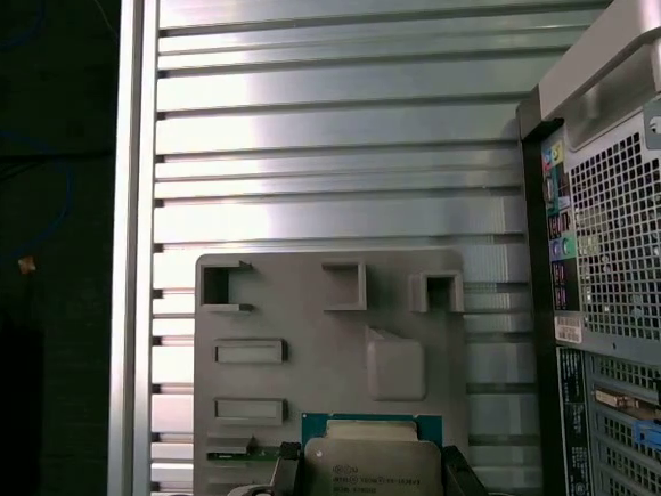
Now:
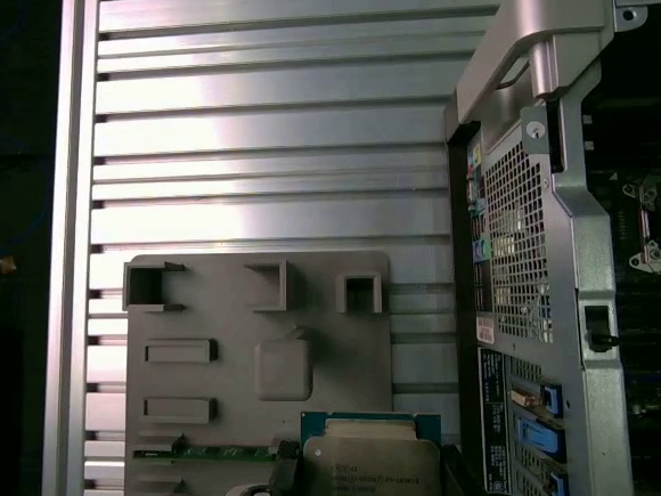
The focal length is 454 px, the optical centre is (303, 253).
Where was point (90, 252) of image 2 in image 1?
[153, 251]
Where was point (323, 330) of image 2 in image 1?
[393, 329]
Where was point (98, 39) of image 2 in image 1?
[158, 35]
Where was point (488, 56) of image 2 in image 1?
[587, 51]
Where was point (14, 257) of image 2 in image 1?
[33, 257]
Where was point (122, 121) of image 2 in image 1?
[183, 118]
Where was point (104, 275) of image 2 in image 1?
[165, 275]
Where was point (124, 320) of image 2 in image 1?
[189, 321]
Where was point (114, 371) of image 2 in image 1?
[179, 372]
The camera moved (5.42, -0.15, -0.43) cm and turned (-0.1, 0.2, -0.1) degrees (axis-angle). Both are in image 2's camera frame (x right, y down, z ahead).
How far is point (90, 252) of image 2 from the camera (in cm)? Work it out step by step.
Match in image 1: (153, 251)
Lens distortion: small
Corrected for the turn = (153, 251) rotated by (0.1, -0.2, 0.1) degrees = (151, 250)
Shift in x = 151 - 90 = 61 px
Pixels from centre = 151 - 303 = -152 px
Depth = (focal length × move right - pixels from centre × move ahead) / shift = (454 × 5.42 - (-152) × (-0.43)) / 61 = (2460.68 - 65.36) / 61 = 2395.32 / 61 = 39.3 cm
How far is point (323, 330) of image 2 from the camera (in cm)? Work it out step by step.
Match in image 1: (393, 329)
Lens distortion: small
Corrected for the turn = (393, 329) rotated by (0.1, -0.2, 0.1) degrees = (391, 328)
Shift in x = 391 - 323 = 68 px
Pixels from centre = 391 - 303 = 88 px
Depth = (focal length × move right - pixels from centre × move ahead) / shift = (454 × 5.42 - 88 × (-0.43)) / 68 = (2460.68 - (-37.84)) / 68 = 2498.52 / 68 = 36.7 cm
